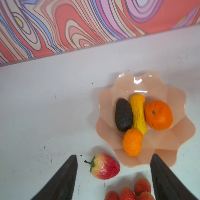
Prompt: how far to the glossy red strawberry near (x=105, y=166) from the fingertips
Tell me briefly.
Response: 7.8 inches.

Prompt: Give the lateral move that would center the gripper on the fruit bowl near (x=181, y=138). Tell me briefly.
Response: Probably 6.8 inches right.

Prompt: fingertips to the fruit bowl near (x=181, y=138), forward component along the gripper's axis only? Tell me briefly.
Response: 5.5 inches ahead.

